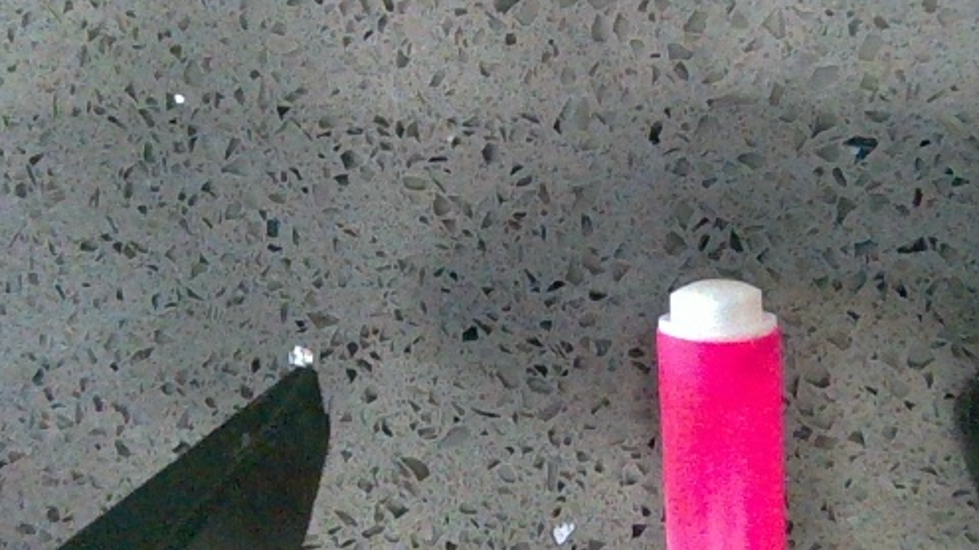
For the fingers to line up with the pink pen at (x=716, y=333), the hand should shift 11mm right.
